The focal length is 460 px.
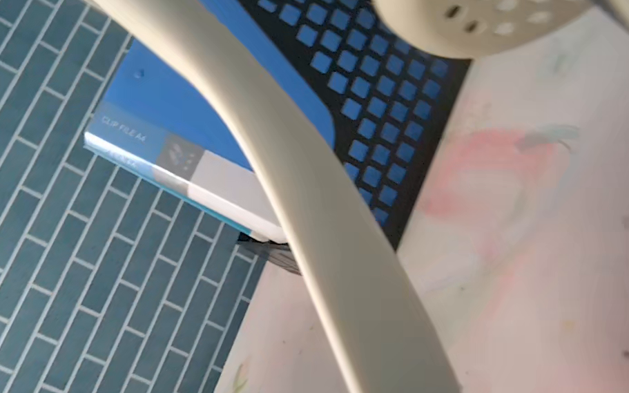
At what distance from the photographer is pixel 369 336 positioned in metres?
0.079

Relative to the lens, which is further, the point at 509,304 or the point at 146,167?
the point at 146,167

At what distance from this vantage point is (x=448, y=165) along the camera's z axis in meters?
0.422

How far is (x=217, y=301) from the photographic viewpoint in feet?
2.667

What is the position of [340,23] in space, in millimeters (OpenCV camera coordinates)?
(20, -142, 427)

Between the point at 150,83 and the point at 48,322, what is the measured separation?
0.455 metres

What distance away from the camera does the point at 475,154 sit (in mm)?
394

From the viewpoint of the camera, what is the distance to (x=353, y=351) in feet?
0.254

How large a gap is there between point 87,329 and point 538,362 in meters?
0.686

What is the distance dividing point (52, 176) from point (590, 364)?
0.757 metres

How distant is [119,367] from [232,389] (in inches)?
8.81

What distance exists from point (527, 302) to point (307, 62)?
246 millimetres

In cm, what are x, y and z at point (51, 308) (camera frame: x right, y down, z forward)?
(-42.9, 17.1, 70.1)

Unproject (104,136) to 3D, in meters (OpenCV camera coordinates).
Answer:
(-0.217, -0.057, 0.457)

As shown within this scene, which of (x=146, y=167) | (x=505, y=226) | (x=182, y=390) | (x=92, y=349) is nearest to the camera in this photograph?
(x=505, y=226)

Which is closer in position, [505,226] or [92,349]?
[505,226]

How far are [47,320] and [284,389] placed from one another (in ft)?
1.459

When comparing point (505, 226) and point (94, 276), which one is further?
point (94, 276)

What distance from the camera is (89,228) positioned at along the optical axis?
0.740 meters

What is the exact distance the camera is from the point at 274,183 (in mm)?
79

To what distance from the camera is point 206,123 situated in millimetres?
458

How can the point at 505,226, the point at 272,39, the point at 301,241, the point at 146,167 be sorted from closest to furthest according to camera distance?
the point at 301,241, the point at 505,226, the point at 272,39, the point at 146,167

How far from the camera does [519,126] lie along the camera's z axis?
363 millimetres
